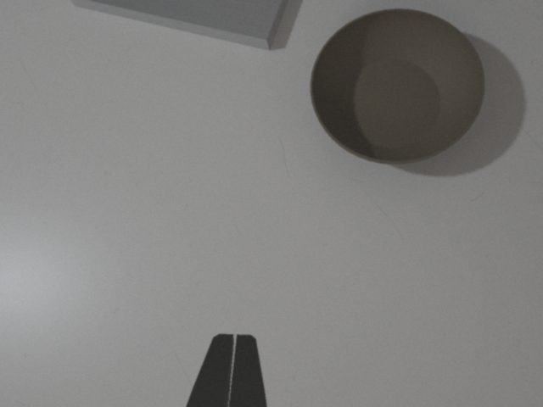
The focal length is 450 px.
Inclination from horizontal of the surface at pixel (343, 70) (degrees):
43
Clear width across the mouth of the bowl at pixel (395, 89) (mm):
97
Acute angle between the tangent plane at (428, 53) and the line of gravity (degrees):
46
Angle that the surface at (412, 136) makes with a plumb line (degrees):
90
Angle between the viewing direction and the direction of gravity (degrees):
16
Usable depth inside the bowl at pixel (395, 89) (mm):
26
